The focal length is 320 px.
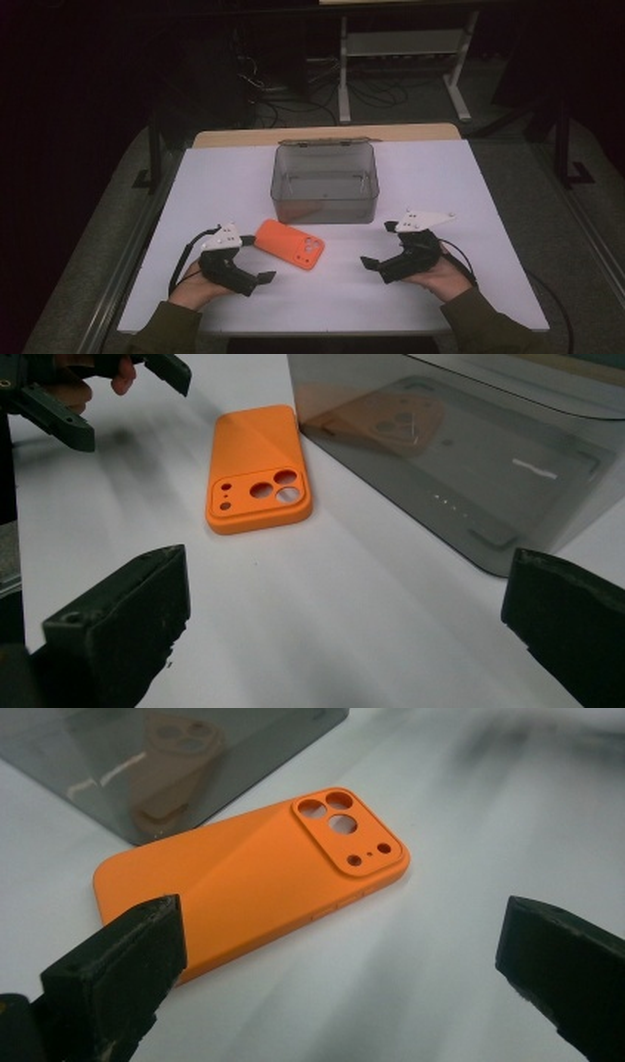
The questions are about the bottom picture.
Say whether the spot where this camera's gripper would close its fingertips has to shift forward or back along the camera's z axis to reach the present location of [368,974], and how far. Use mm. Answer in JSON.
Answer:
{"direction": "forward", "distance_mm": 36}

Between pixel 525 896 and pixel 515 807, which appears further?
pixel 515 807

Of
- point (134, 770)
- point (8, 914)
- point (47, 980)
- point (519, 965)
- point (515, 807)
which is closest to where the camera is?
point (47, 980)

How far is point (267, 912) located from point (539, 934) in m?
0.106

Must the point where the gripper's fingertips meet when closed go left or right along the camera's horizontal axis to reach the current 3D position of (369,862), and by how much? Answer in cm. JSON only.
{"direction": "right", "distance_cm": 2.1}

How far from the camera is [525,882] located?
0.636 ft

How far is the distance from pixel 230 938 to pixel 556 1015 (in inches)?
4.49

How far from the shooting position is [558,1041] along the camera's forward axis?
141mm

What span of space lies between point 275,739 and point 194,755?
64mm

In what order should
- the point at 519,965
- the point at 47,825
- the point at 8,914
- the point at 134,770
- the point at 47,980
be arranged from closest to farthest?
1. the point at 47,980
2. the point at 519,965
3. the point at 8,914
4. the point at 47,825
5. the point at 134,770

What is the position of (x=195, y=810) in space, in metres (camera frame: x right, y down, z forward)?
(-0.072, -0.046, 0.197)

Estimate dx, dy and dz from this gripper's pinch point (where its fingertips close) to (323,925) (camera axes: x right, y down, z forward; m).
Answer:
(-0.004, 0.013, 0.049)

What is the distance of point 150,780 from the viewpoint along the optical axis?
0.688ft

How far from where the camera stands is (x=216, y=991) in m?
0.137

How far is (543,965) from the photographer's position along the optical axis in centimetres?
7.0

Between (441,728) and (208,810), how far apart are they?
0.756 ft

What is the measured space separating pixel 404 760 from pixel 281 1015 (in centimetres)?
21.6

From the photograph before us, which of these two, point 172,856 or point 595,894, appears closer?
point 172,856

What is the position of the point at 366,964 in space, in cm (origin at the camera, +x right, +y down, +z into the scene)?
(2.6, 3.7, 15.3)

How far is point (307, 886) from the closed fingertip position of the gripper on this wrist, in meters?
0.048

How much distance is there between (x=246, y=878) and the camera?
0.159 meters

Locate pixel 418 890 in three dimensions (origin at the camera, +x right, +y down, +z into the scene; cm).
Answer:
(6.0, 0.3, 18.2)

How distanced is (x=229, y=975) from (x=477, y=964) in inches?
4.76

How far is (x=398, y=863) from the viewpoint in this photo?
0.572 feet

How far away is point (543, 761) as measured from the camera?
27.6 cm

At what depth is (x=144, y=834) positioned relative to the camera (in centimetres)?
18.0

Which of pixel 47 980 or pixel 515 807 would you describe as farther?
pixel 515 807
